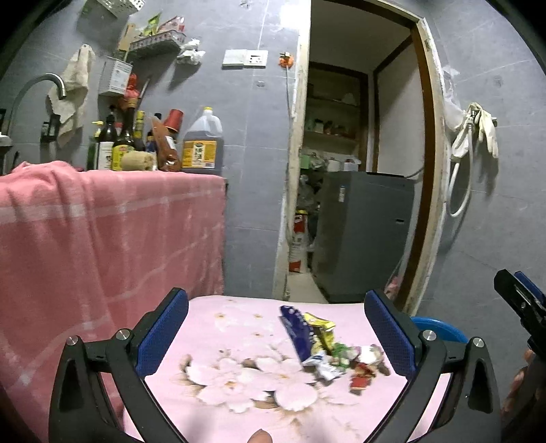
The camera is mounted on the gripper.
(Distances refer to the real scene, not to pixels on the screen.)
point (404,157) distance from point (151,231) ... 159.4 centimeters.
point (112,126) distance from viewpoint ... 49.6 centimeters.
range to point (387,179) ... 108.7 centimeters.
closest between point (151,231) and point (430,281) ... Point (151,231).
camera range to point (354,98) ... 175.2 centimeters.
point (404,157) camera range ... 125.0 centimeters.
